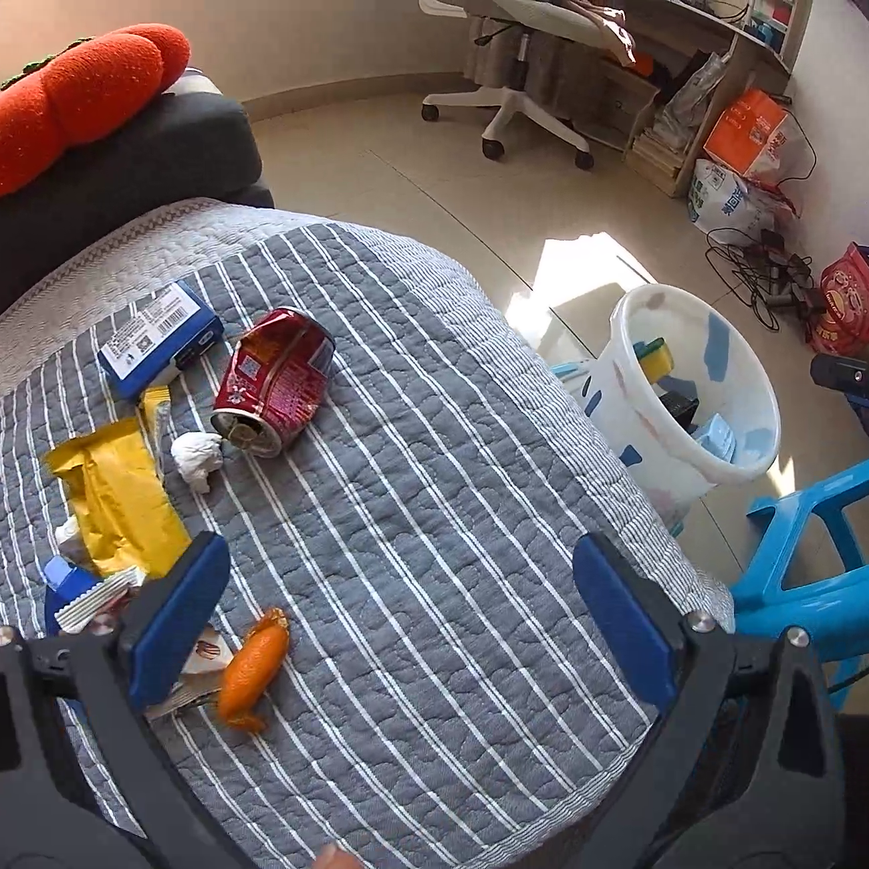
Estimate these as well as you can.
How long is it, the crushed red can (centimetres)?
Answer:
Roughly 9.3 cm at its longest.
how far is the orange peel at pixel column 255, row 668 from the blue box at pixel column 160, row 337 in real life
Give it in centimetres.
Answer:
I'd say 22.9 cm.
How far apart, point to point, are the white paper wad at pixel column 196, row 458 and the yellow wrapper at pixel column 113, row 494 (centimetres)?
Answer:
About 5.8 cm, straight-line.
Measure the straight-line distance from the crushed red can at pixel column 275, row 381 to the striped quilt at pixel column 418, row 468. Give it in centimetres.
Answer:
Best guess: 10.3 cm.
